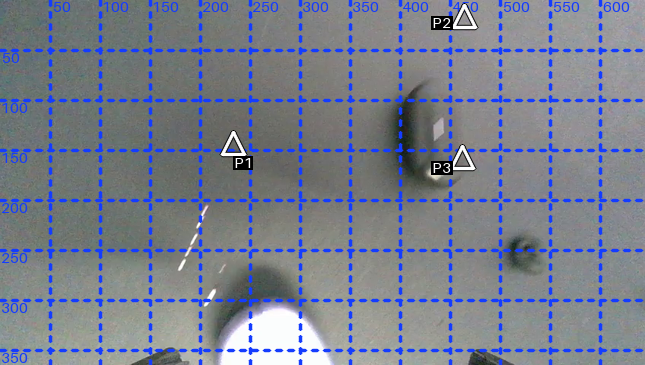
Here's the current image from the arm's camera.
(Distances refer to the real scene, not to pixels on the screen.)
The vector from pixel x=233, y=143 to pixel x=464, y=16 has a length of 193 mm.
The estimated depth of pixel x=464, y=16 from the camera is 238 mm.
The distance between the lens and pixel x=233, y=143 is 166 mm.
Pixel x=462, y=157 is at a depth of 202 mm.
